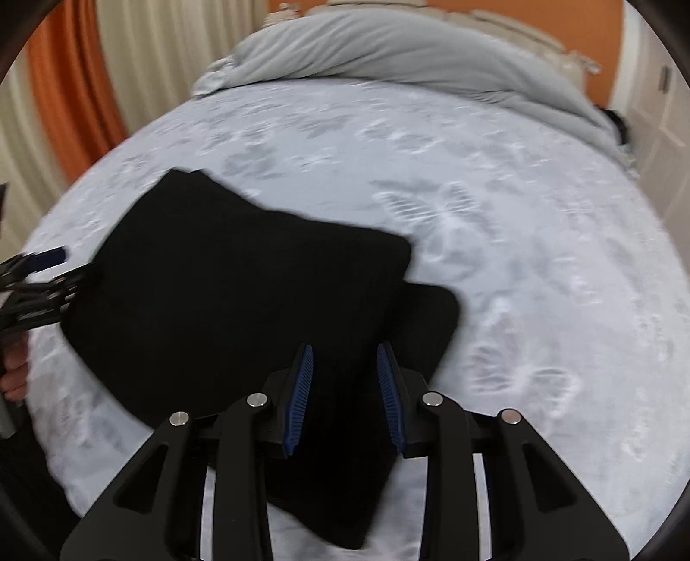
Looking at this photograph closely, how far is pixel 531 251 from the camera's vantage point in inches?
8.76

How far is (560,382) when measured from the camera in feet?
0.45

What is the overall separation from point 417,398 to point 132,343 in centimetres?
18.9

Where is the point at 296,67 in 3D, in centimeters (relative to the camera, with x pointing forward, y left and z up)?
(64.3, 15.2, 69.0)

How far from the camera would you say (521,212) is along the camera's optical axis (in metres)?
0.26

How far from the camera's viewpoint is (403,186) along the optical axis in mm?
283

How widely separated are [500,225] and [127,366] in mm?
360

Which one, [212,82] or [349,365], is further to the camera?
[212,82]

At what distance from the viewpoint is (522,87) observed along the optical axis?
0.52 meters

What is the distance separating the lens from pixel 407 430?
67 millimetres

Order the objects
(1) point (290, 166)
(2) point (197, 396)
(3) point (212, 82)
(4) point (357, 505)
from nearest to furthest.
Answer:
(4) point (357, 505)
(2) point (197, 396)
(1) point (290, 166)
(3) point (212, 82)

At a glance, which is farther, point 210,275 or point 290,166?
point 290,166

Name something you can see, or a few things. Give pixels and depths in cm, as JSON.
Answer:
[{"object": "pants", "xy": [242, 302], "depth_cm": 15.6}]

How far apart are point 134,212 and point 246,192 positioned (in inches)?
5.35

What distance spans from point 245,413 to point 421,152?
1.237 feet

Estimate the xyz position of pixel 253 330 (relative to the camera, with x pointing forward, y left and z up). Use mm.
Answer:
(147, 52, -29)

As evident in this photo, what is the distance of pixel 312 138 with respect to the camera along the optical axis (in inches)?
14.54

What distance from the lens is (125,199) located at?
0.31m
